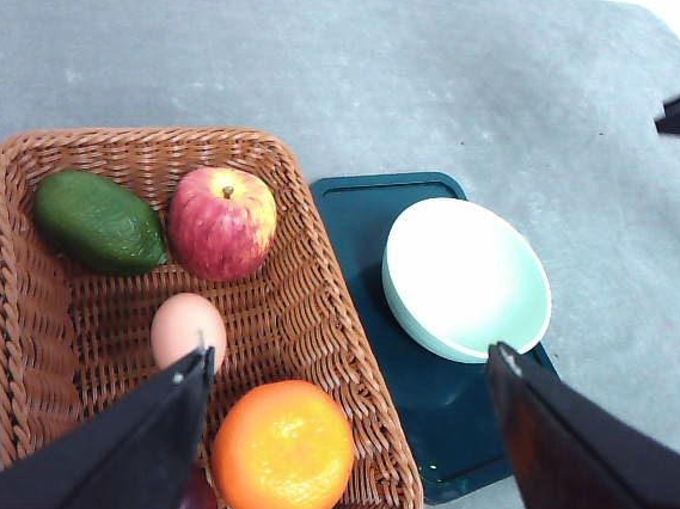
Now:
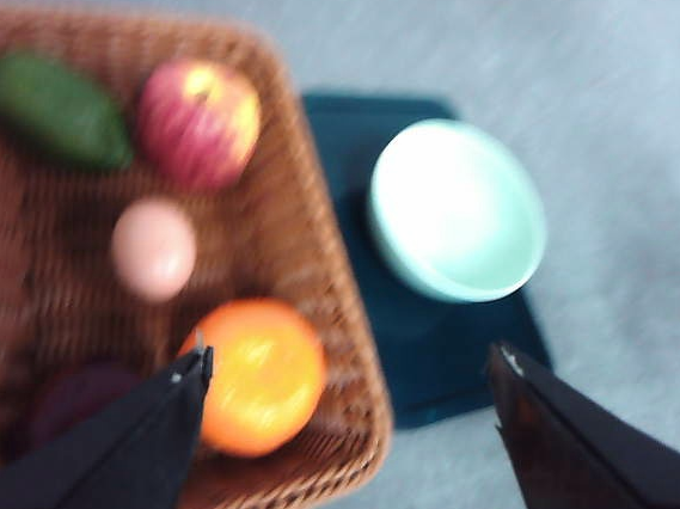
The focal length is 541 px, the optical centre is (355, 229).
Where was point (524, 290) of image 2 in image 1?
[541, 350]
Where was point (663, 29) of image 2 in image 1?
[651, 85]
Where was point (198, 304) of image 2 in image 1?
[232, 387]
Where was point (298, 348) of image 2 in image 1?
[327, 422]
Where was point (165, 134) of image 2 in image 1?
[195, 233]
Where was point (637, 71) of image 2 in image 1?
[629, 127]
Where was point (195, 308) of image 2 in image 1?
[228, 391]
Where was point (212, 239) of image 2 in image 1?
[240, 325]
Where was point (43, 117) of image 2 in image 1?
[88, 228]
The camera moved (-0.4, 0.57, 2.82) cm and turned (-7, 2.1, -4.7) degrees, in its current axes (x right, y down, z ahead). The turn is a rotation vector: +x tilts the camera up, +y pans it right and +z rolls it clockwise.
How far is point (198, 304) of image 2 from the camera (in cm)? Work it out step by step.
Match in image 1: (232, 387)
Lens distortion: small
Without the rotation = (232, 387) rotated by (7, -2.1, 4.7) degrees = (205, 307)
Disparity in x = 205 - 198 = 7 px, too small to triangulate
Depth by eye ~ 33.3 cm
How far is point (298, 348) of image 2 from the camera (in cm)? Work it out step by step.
Match in image 1: (327, 422)
Lens distortion: small
Without the rotation = (327, 422) rotated by (7, -2.1, 4.7) degrees = (296, 347)
Disparity in x = 296 - 298 = -2 px, too small to triangulate
Depth by eye ~ 28.3 cm
